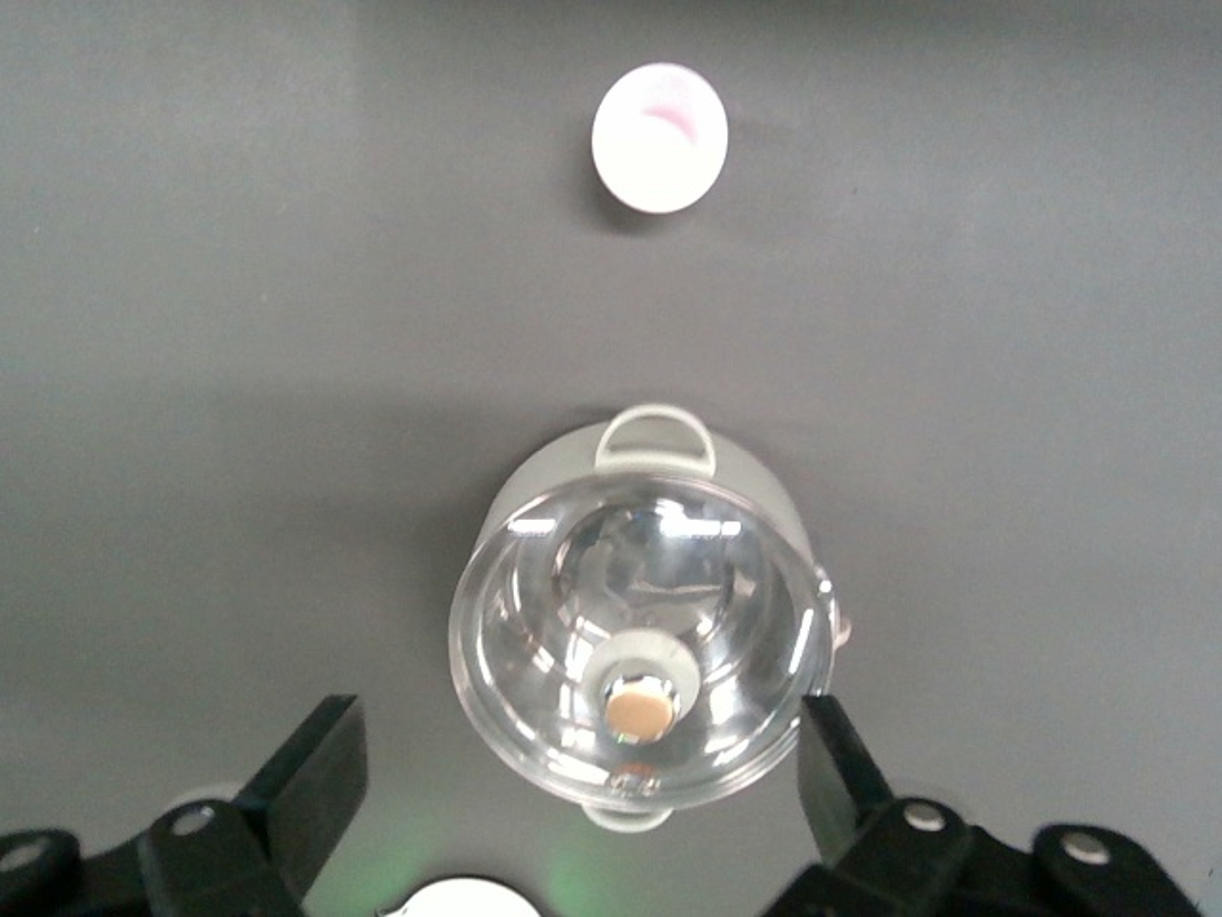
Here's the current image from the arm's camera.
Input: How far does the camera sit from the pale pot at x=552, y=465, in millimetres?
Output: 476 mm.
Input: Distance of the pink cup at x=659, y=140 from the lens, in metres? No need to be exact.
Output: 0.48 m.
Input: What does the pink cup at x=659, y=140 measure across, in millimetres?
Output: 79 mm.
